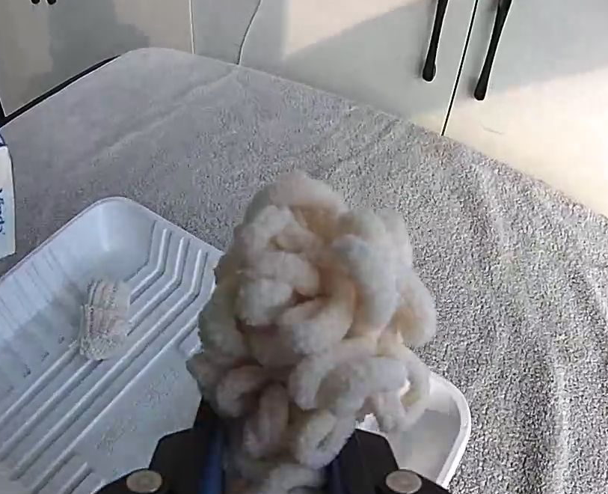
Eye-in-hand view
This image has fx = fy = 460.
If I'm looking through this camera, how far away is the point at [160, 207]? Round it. It's roughly 13 in from the lens.
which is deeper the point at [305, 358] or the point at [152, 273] The point at [152, 273] is the farther one.
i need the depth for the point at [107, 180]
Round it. Roughly 14 in.
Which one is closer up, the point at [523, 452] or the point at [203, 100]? The point at [523, 452] is closer.
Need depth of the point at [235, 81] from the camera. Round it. Somewhere near 19 in.
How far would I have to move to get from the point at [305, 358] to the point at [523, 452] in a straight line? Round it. About 8 in, straight-line.
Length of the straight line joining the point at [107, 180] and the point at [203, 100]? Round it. I get 6 in.
